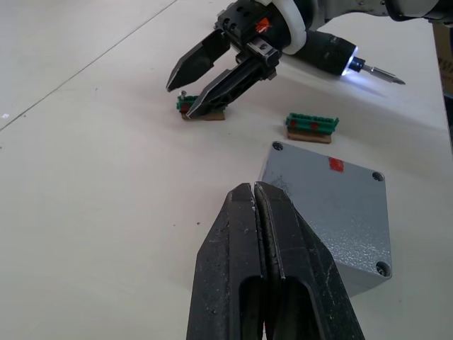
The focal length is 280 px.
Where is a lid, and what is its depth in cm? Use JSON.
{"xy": [333, 191], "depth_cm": 16.7}
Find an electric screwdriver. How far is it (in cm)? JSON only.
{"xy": [336, 57], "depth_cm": 31.9}
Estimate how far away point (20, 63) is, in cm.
29.5
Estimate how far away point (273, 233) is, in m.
0.068
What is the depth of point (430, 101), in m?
0.341
